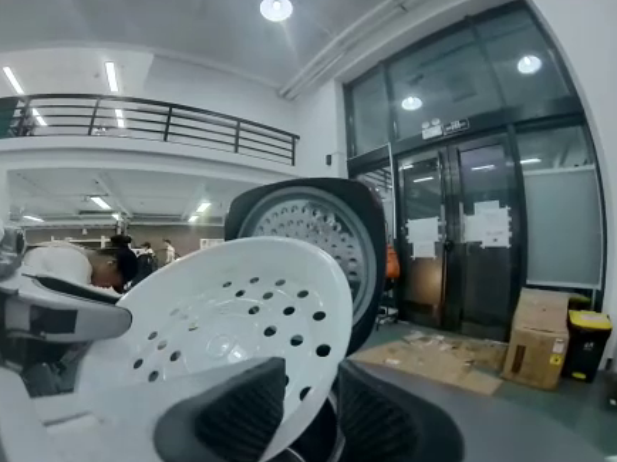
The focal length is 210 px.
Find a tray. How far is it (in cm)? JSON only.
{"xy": [226, 316], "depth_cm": 16.7}
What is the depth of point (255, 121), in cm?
378.7
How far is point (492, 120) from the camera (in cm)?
178.9
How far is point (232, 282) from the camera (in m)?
0.186
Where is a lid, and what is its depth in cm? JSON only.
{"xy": [316, 228], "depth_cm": 29.1}
